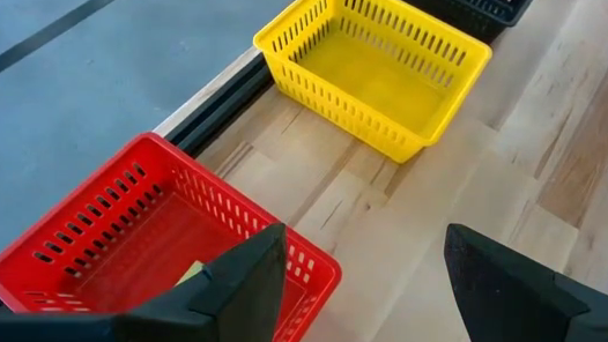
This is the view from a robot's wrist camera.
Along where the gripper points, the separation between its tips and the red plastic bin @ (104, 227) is 4.6 inches.
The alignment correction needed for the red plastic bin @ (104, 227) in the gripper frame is 6.3 inches to the left and 2.2 inches down.
